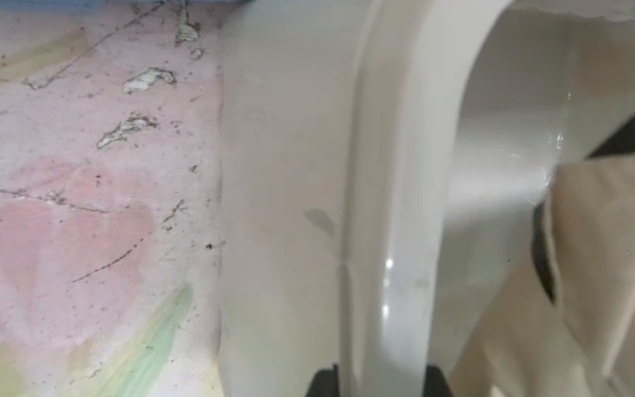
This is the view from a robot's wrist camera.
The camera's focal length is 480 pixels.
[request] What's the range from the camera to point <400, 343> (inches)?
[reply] 2.9
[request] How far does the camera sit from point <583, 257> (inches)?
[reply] 3.1
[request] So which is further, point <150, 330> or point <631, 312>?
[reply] point <150, 330>
